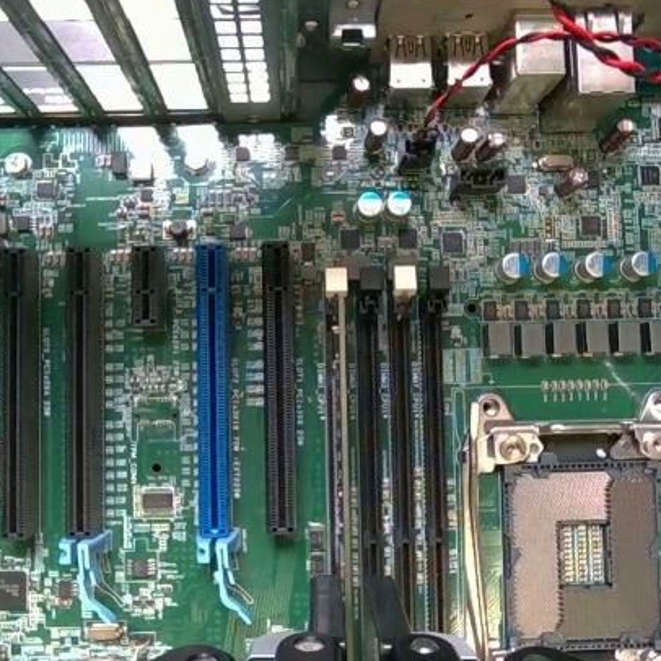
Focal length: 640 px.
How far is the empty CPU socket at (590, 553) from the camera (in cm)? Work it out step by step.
Actual span ≈ 5.9 cm
Endpoints: (590, 463), (590, 650)
Span in the image = 650 - 463 = 187 px
Distance = focal length * actual span / span in the image = 640 * 5.9 / 187 = 20.2 cm
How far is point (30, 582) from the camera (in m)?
0.203
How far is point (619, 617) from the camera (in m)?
0.202
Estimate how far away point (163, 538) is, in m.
0.204
